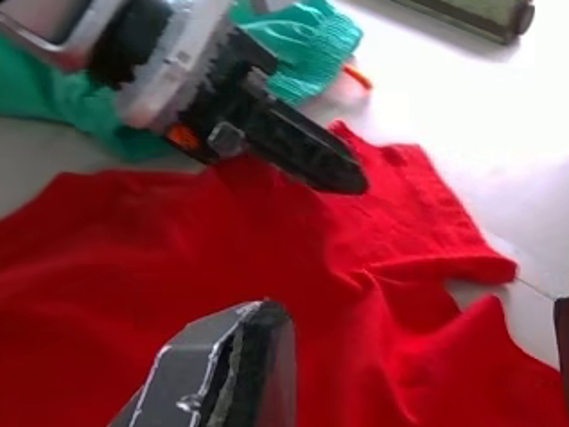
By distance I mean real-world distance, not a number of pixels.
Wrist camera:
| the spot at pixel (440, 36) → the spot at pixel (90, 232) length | 11.4 inches |
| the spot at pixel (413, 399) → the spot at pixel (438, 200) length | 4.9 inches |
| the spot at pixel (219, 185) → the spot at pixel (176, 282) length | 2.4 inches |
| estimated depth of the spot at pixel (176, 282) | 11.6 inches |
